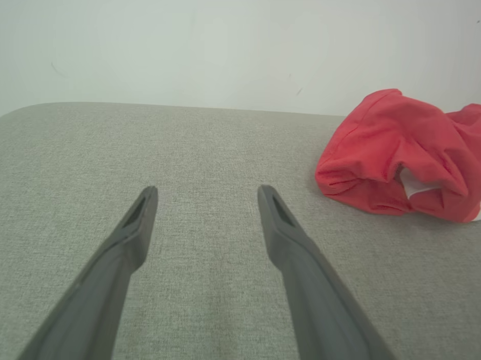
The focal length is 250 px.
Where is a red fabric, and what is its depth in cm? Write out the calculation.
Pixel: (397, 133)
Edge pixels: (399, 214), (420, 101)
Span in pixels = √((420 - 399)² + (214 - 101)²) = 115 px
Real span ≈ 10.2 cm
Depth = focal length · real span / span in pixels = 250 · 10.2 / 115 = 22.2 cm
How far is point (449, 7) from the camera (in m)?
0.50
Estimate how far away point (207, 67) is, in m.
0.57
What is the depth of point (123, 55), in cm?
55.6
